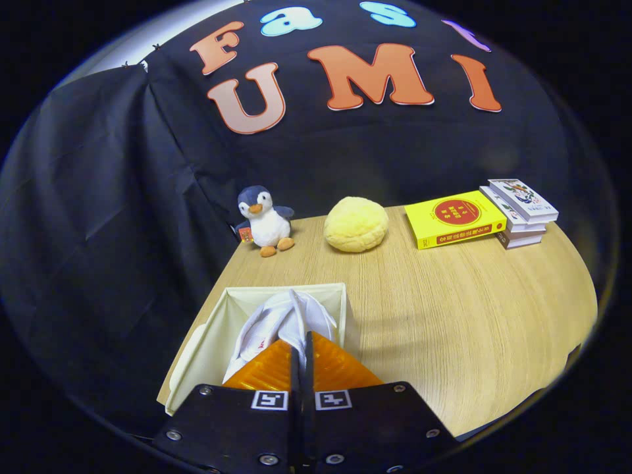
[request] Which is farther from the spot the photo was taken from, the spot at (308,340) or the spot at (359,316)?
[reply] It would be the spot at (359,316).
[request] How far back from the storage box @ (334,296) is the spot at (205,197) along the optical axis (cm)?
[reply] It's 61.8 centimetres farther away.
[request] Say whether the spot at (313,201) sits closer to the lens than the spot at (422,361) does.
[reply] No.
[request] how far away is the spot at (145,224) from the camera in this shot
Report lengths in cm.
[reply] I'd say 69.4 centimetres.
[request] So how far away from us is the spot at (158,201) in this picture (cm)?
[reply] It's 74.3 centimetres away.
